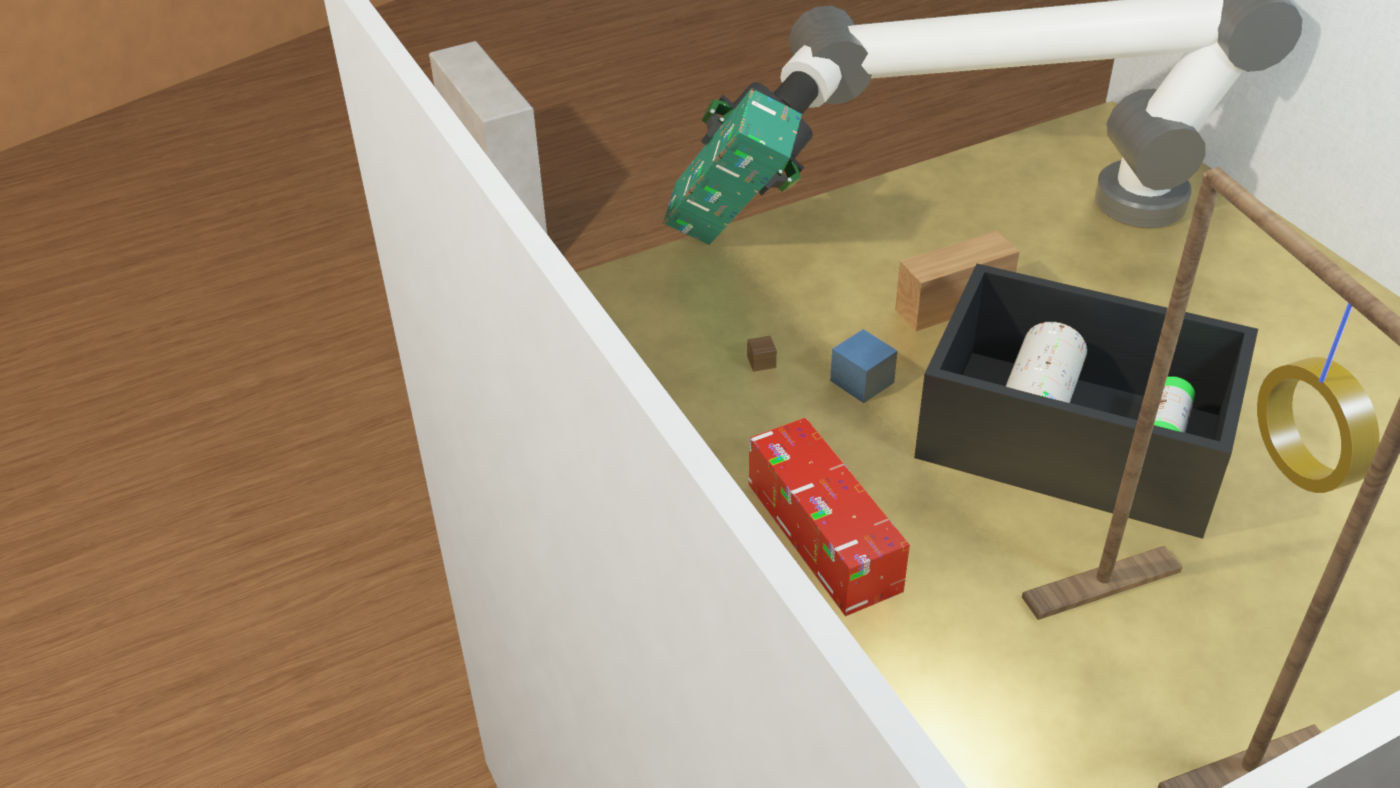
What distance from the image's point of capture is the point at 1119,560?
136.3 centimetres

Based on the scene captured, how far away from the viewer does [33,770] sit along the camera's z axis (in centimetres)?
229.9

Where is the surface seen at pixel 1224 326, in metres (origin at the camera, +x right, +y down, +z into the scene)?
(0.547, -0.070, 1.454)

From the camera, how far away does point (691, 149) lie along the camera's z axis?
366.6 cm

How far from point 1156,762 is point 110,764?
70.05 inches

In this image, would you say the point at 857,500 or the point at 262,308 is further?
the point at 262,308

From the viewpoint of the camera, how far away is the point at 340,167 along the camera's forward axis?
11.909ft

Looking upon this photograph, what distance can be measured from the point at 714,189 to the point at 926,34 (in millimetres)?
345

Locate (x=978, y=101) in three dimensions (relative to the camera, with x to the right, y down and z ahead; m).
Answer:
(0.763, -0.801, 3.822)

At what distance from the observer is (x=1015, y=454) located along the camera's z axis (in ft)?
4.678

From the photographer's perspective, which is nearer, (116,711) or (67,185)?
(116,711)

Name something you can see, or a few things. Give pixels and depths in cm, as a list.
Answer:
- block [863, 365]: 152.7 cm
- cube [761, 353]: 157.8 cm

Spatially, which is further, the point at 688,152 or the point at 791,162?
the point at 688,152

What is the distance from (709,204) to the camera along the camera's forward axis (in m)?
1.693

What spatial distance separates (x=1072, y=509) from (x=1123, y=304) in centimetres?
23.1

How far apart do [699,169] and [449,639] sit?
1.163 meters

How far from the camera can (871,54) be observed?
1.766 metres

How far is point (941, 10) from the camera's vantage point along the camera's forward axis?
4.218 metres
